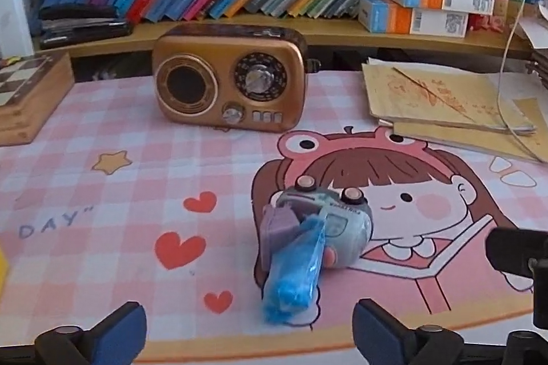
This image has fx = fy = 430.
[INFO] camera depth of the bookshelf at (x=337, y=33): 50.4 centimetres.
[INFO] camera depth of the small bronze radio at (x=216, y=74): 35.7 centimetres.
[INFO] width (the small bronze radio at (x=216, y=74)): 9.1 centimetres.
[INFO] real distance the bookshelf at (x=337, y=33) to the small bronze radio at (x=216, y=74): 22.8 centimetres.
